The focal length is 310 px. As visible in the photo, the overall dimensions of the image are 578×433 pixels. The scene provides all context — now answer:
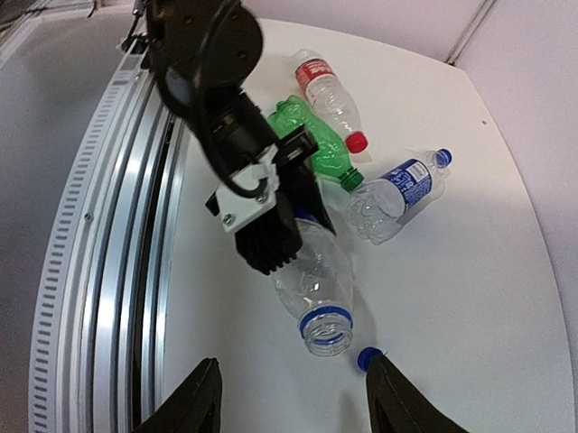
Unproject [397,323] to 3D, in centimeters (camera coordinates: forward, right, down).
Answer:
(35.8, 13.6, 13.7)

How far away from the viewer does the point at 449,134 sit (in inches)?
22.26

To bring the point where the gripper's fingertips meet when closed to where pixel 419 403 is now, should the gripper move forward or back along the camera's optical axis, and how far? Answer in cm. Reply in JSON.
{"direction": "back", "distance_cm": 3.1}

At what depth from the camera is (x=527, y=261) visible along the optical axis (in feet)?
1.505

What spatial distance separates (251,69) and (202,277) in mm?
248

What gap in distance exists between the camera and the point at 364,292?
1.211ft

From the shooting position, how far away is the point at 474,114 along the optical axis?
0.638 m

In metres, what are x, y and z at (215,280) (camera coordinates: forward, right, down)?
(0.339, -0.085, 0.075)

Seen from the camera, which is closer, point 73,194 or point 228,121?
point 228,121

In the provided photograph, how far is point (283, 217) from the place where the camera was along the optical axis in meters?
0.177

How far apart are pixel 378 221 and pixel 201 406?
38.2 centimetres

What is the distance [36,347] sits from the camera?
0.247 m

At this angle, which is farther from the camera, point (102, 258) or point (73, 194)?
point (73, 194)

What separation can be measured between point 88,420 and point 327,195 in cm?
41.5

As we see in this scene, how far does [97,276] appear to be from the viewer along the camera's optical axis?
0.308 meters

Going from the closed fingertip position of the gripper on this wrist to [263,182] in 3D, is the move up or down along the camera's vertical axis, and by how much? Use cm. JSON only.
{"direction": "up", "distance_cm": 7.3}

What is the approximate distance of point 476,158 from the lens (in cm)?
55.3

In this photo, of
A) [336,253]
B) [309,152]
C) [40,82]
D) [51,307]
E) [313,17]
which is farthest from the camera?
[313,17]

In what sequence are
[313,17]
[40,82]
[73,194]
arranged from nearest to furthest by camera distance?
[73,194]
[40,82]
[313,17]

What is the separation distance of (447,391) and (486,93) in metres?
0.737

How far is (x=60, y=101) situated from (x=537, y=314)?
0.927 m

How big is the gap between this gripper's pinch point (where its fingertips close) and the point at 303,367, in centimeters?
24.8

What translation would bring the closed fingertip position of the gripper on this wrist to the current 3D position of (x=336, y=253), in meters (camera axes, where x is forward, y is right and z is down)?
(0.111, 0.030, -0.027)

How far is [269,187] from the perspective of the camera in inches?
7.14

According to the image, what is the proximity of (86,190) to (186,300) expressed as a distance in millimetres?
205

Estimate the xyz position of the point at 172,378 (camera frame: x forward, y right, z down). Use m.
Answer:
(0.278, -0.124, 0.172)

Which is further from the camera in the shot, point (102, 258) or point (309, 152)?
point (102, 258)
